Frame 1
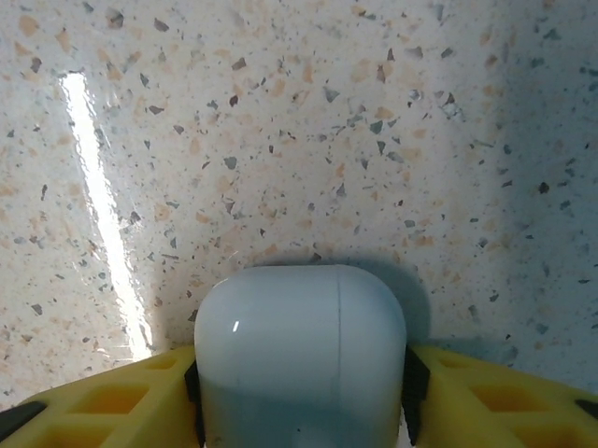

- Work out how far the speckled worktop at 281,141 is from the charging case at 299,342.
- 0.042 metres
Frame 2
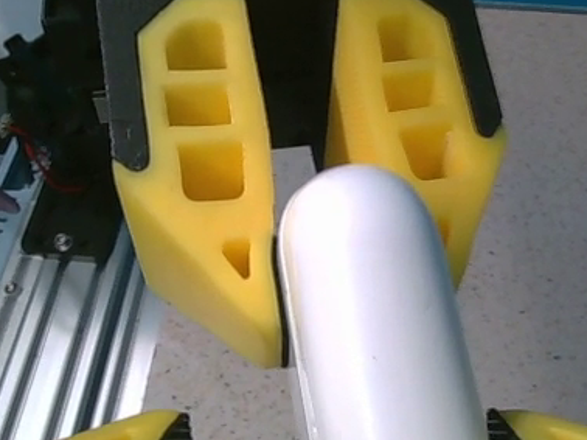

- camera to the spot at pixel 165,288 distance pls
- Depth: 0.112 metres.
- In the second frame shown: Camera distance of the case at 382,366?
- It's about 0.078 metres away.
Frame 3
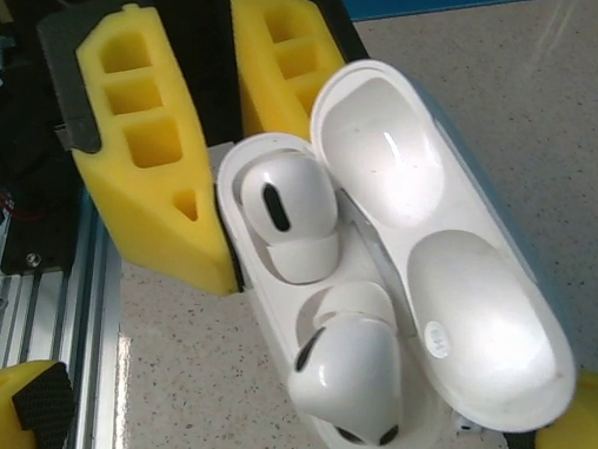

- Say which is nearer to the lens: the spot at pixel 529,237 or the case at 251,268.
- The case at 251,268, I think.
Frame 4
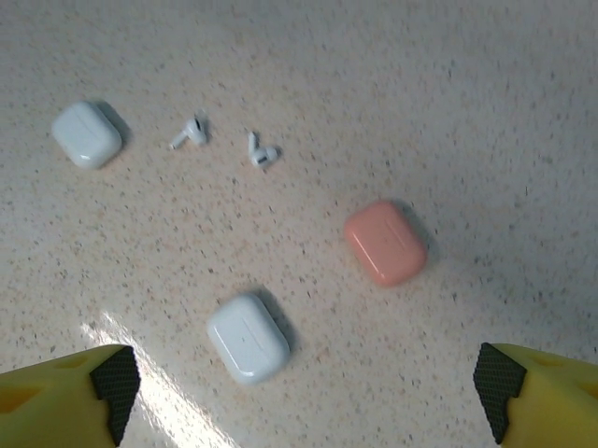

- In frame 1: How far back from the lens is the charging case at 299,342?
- Close to 0.070 metres.
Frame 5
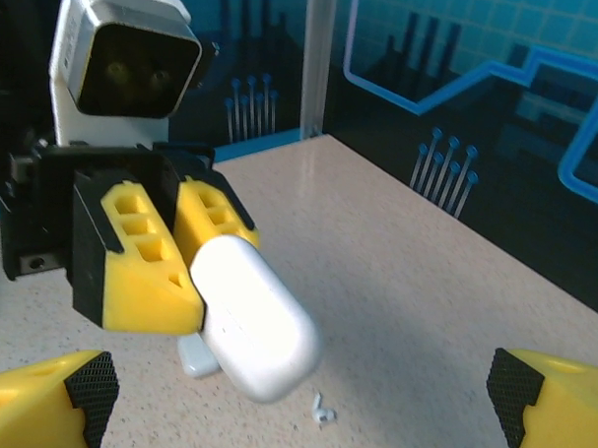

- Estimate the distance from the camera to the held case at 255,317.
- The held case at 255,317 sits about 0.127 metres away.
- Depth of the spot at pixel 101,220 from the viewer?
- I'd estimate 0.139 metres.
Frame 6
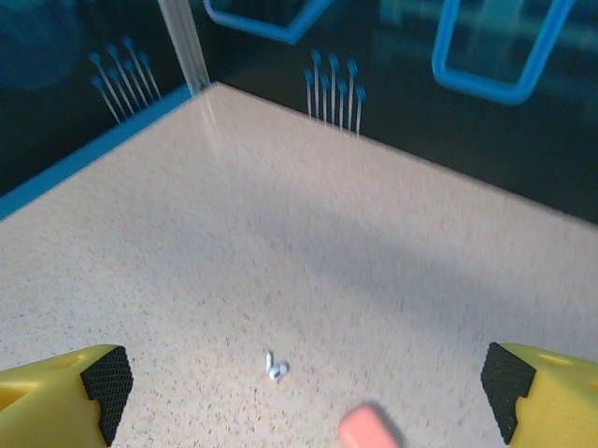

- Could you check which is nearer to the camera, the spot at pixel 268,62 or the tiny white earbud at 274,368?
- The tiny white earbud at 274,368, I think.
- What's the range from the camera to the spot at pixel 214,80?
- The camera is 0.852 metres from the spot at pixel 214,80.
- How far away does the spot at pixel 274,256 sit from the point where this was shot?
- The spot at pixel 274,256 sits about 0.517 metres away.
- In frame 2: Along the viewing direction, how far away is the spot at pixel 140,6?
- 0.109 metres from the camera.
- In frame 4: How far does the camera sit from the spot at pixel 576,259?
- I'd say 0.258 metres.
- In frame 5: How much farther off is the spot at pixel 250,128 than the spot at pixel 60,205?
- Around 0.725 metres, I think.
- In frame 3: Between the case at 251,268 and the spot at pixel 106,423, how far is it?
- Straight line: 0.370 metres.
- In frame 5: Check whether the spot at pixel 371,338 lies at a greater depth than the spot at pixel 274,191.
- Nope.
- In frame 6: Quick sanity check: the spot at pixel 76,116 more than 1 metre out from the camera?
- Nope.
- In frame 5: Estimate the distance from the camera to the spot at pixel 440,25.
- Estimated at 0.619 metres.
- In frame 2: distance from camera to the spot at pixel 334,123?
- It's 0.131 metres away.
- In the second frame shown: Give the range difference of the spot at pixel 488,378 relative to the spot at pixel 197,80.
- The spot at pixel 488,378 sits 0.325 metres further back.
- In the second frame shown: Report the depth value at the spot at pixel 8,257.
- Estimated at 0.493 metres.
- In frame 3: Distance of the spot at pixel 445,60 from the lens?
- 0.610 metres or so.
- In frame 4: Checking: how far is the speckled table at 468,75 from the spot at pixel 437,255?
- It comes to 0.155 metres.
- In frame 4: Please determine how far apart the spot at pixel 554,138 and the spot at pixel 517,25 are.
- Straight line: 0.106 metres.
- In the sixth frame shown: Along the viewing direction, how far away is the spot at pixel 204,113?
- Somewhere near 0.764 metres.
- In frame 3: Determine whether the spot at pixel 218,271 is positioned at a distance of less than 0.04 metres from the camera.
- Nope.
